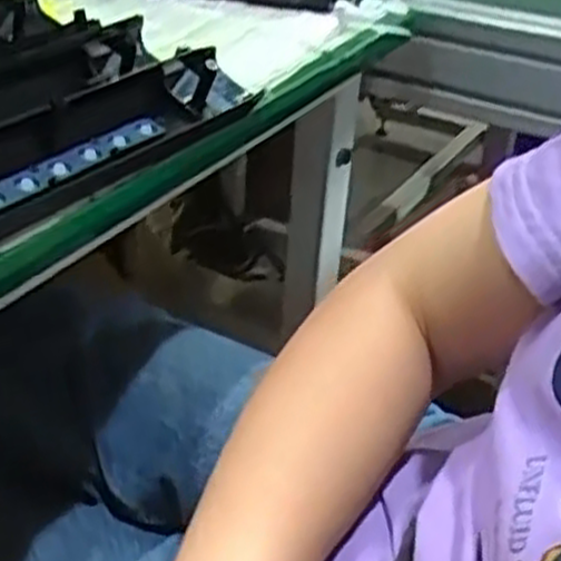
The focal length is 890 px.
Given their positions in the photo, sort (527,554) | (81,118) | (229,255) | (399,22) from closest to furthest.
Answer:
(527,554) → (81,118) → (399,22) → (229,255)

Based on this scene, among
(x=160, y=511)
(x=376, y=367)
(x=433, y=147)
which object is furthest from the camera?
(x=433, y=147)

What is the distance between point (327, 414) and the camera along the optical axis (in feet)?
1.207

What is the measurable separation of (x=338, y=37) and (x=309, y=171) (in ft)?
0.467

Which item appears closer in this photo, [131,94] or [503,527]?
[503,527]

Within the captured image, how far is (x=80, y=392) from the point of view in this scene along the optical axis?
0.581 m

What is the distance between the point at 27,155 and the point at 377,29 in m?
0.305

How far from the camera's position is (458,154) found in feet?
6.568

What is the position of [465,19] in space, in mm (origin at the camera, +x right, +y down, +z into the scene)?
(144, -203, 719)

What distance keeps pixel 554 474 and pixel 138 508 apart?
1.054 feet

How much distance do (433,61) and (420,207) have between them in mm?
1133

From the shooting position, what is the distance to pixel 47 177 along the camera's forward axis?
17.06 inches

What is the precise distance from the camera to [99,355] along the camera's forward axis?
0.578 metres

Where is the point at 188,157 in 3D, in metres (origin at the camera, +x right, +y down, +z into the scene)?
(-0.051, -0.068, 0.496)

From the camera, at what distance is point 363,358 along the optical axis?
1.236ft

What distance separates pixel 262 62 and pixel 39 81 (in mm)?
164

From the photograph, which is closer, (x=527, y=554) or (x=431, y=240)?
(x=527, y=554)

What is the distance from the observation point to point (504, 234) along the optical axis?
0.318 metres

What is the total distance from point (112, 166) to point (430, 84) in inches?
15.10

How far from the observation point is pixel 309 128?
0.738 metres

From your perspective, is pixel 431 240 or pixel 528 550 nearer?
pixel 528 550

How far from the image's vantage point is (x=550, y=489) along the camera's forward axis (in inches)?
10.75

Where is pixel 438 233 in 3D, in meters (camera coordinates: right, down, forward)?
(0.068, -0.020, 0.397)
